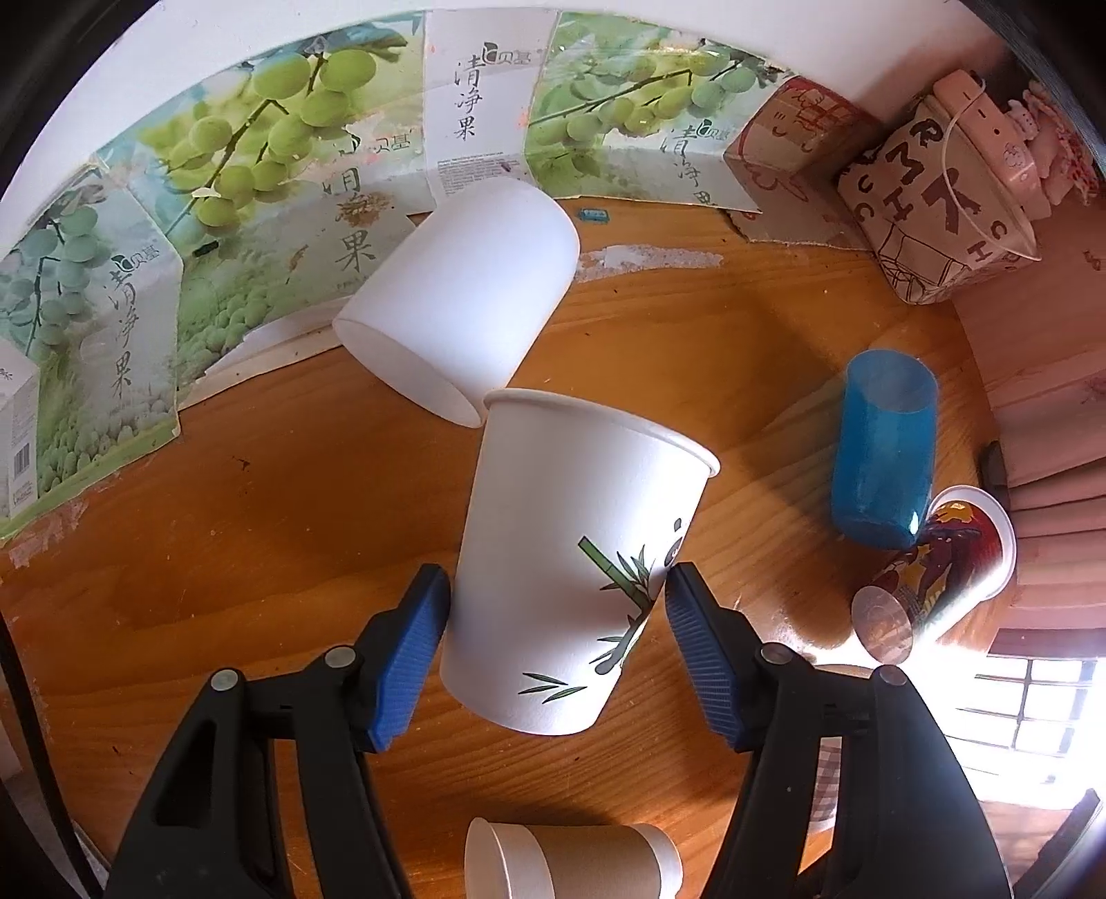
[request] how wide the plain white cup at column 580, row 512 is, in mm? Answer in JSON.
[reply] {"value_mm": 51}
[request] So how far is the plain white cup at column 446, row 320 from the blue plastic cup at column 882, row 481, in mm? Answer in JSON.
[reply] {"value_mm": 206}
